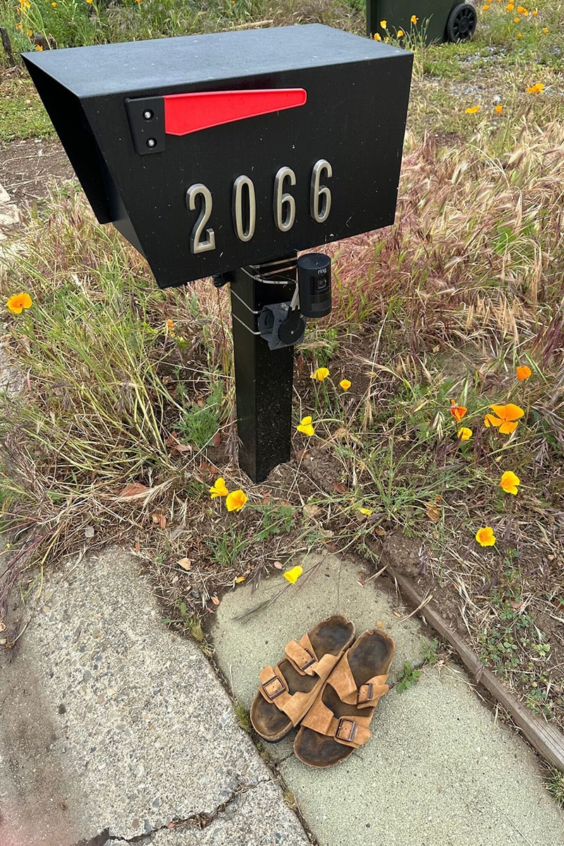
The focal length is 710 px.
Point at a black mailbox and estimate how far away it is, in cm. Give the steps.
Location: (233, 153)
Opposite edges: (50, 115), (395, 183)
Span in the image = √((395 - 50)² + (183 - 115)²) = 352 px
True span ≈ 48.0 cm
Distance from the camera = focal length × true span / span in the image = 710 × 48.0 / 352 = 96.8 cm
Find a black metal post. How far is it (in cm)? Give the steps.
Location: (261, 369)
Opposite edges: (259, 266), (263, 481)
Span in the image = √((263 - 259)² + (481 - 266)²) = 215 px
True span ≈ 39.1 cm
Distance from the camera = focal length × true span / span in the image = 710 × 39.1 / 215 = 129.1 cm
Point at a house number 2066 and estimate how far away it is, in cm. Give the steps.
Location: (249, 204)
Opposite edges: (194, 223), (326, 187)
Span in the image = √((326 - 194)² + (223 - 187)²) = 137 px
True span ≈ 19.2 cm
Distance from the camera = focal length × true span / span in the image = 710 × 19.2 / 137 = 99.5 cm
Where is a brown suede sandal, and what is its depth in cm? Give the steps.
Location: (346, 703)
Opposite edges: (310, 765), (385, 634)
Span in the image = √((385 - 310)² + (765 - 634)²) = 151 px
True span ≈ 25.0 cm
Distance from the camera = focal length × true span / span in the image = 710 × 25.0 / 151 = 117.5 cm
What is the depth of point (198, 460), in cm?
152.5
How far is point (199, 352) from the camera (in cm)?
170.7
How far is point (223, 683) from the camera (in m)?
1.226
